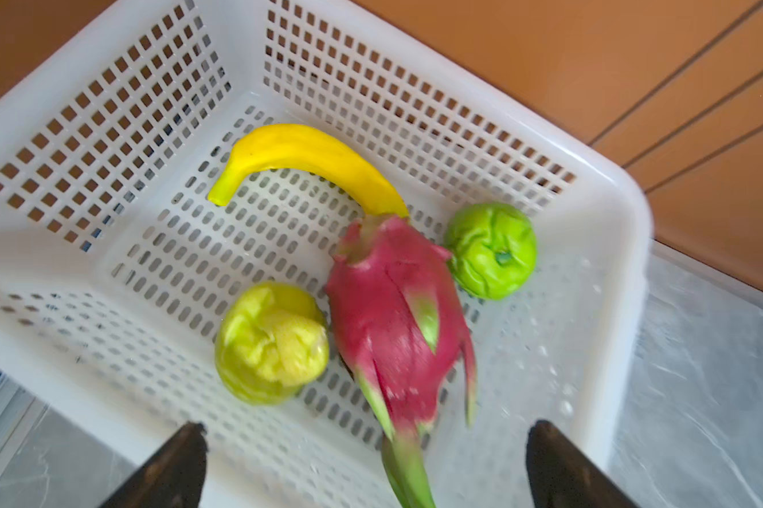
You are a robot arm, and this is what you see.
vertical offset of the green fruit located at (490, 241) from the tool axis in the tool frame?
4.0 cm down
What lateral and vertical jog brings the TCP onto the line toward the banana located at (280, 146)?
6.5 cm left, then 0.4 cm up
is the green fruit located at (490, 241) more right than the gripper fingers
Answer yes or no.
Yes
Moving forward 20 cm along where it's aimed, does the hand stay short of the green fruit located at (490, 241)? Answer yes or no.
No
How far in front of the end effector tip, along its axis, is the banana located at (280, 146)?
23.5 cm
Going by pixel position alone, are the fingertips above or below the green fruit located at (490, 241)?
Below
